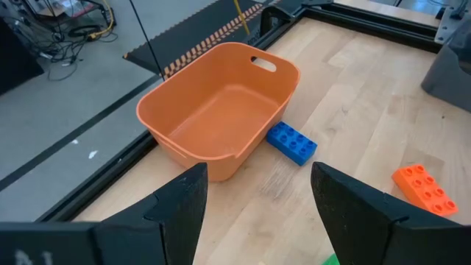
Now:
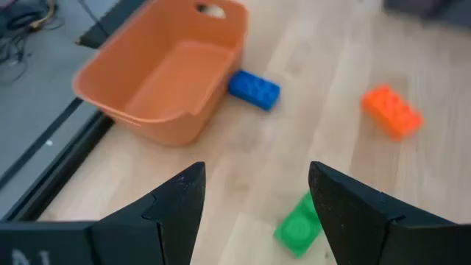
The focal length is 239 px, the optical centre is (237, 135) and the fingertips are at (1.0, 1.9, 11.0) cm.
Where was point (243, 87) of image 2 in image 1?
[282, 139]
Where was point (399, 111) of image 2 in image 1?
[432, 193]
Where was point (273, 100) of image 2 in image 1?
[308, 156]
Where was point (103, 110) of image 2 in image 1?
[153, 133]
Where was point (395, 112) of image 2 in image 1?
[428, 193]
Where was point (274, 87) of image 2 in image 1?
[312, 144]
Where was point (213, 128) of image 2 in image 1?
[246, 171]
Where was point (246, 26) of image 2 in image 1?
[295, 84]
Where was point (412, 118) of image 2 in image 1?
[445, 205]
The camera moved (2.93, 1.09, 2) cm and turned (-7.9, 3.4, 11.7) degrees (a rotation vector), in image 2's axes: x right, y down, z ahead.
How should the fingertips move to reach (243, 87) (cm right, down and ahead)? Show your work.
Match in image 1: (282, 139)
Lens distortion: small
Without the rotation = (282, 139) rotated by (7.9, -3.4, -11.7) degrees = (264, 98)
Shift in x = 264 - 243 = 21 px
Pixels from centre = 264 - 237 = 27 px
Depth = (focal length * move right - pixels from centre * move ahead) / shift = (239 * 2.93 - 27 * 2) / 21 = (700.27 - 54) / 21 = 646.27 / 21 = 30.8 cm
Right of the camera = (x - centre x) * depth / focal length = (243 - 237) * 30.8 / 239 = 0.8 cm
Down from the camera = (y - centre y) * depth / focal length = (87 - 135) * 30.8 / 239 = -6.2 cm
Offset = (right, down, depth) - fingertips = (0.8, -6.2, 30.8) - (1.0, 1.9, 11.0) = (-0.2, -8.1, 19.8) cm
Between the fingers? no
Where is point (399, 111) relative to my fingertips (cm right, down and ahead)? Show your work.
Match in image 1: (432, 193)
Lens distortion: small, but the parallax is too slight for a reliable depth
Depth ≈ 27.1 cm
Right of the camera = (x - centre x) * depth / focal length = (399 - 237) * 27.1 / 239 = 18.4 cm
Down from the camera = (y - centre y) * depth / focal length = (111 - 135) * 27.1 / 239 = -2.7 cm
Offset = (right, down, depth) - fingertips = (18.4, -2.7, 27.1) - (1.0, 1.9, 11.0) = (17.4, -4.6, 16.1) cm
Between the fingers? no
